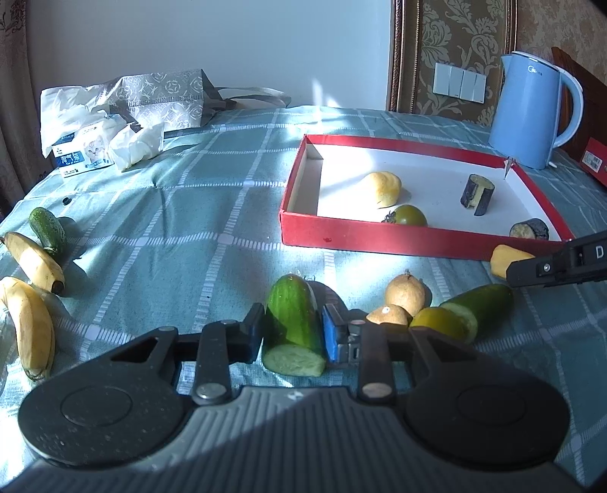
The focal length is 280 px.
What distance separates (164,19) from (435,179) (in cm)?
82.7

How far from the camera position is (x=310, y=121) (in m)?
0.507

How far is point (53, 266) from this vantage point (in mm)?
180

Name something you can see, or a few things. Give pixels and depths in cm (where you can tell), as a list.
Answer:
- green tomato [410, 215]: 21.6 cm
- blue kettle [531, 110]
- tissue pack [95, 148]: 37.2 cm
- small cucumber [47, 230]
- tray [379, 243]: 22.0 cm
- yellow-green fruit [436, 322]

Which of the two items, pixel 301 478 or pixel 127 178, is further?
pixel 127 178

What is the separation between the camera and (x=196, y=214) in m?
0.273

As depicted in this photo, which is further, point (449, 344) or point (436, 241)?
point (436, 241)

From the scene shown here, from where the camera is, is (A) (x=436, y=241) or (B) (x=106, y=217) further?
(B) (x=106, y=217)

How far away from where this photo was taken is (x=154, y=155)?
407 millimetres

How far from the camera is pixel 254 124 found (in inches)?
19.46

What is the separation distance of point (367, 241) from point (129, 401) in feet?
0.659

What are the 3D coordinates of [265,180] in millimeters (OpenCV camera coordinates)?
(-34, -71, 325)

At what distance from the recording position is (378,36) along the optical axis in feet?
1.907

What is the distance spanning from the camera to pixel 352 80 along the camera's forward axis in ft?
2.255

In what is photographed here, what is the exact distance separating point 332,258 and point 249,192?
0.128 meters

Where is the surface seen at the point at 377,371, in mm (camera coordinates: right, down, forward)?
(22, 35, 68)

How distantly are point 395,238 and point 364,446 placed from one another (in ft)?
0.619

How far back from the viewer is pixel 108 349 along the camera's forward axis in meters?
0.156
